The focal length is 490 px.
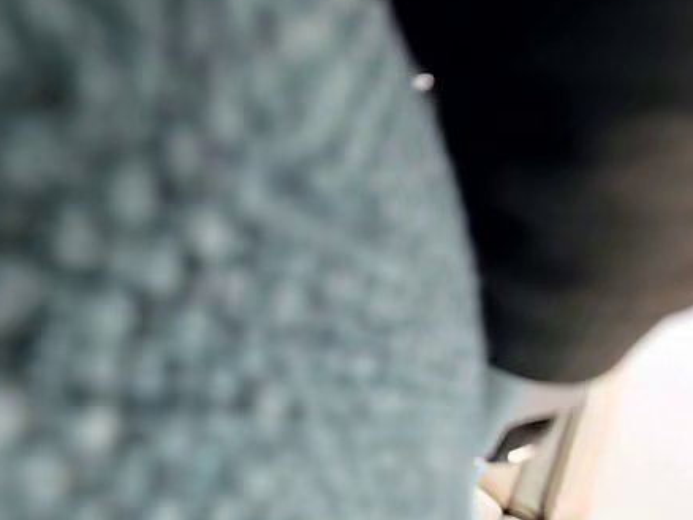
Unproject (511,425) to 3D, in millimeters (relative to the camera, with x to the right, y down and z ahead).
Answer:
(29, 29, 84)

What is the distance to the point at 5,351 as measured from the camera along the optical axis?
0.037 metres

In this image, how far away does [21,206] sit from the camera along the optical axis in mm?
38

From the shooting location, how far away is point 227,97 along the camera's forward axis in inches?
1.84

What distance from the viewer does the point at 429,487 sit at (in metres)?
0.063

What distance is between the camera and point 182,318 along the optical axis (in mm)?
45

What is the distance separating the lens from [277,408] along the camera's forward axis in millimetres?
50

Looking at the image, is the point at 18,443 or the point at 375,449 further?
the point at 375,449

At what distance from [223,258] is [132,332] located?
0.41 inches

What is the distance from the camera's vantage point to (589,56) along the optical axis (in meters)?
0.043

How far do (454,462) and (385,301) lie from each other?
0.080ft

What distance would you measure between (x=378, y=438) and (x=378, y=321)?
0.047 ft

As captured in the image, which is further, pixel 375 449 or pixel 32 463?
pixel 375 449

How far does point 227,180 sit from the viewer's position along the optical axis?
1.86 inches

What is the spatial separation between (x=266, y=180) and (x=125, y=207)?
13mm

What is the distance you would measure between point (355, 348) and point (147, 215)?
0.088ft

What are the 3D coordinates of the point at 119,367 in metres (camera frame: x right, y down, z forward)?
(-0.019, 0.009, 0.041)

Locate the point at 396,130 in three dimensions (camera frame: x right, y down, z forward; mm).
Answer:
(4, -11, 44)

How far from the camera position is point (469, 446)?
65mm

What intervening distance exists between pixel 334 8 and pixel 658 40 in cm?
2.9
